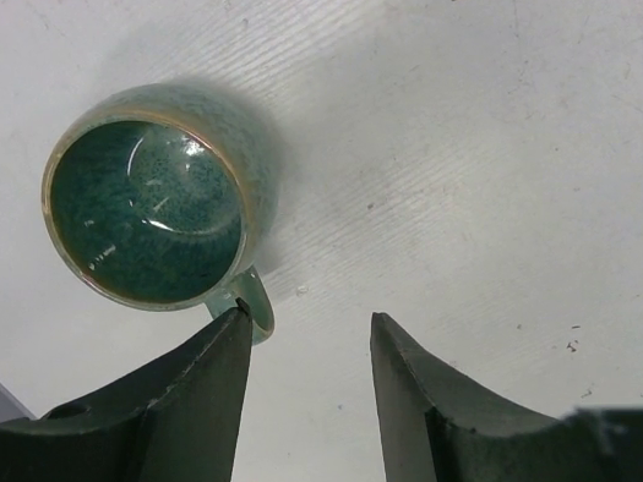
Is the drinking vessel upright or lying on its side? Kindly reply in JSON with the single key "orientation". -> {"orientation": "upright"}
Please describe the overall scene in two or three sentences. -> A green ceramic mug with a brownish rim rests on a whitish surface marked by small specks and scratches. Two black gripper fingers extend from the bottom of the view, the left one near the mug's handle. The remainder of the surface is largely bare.
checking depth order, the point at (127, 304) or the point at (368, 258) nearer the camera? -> the point at (127, 304)
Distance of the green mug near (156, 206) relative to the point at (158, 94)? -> 90 mm
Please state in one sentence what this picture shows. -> The picture shows a glazed green mug on a pale, scuffed surface, viewed from above with two dark gripper fingers in the foreground.
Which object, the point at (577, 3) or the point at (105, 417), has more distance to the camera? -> the point at (577, 3)
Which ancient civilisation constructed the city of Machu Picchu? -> The Inca civilisation
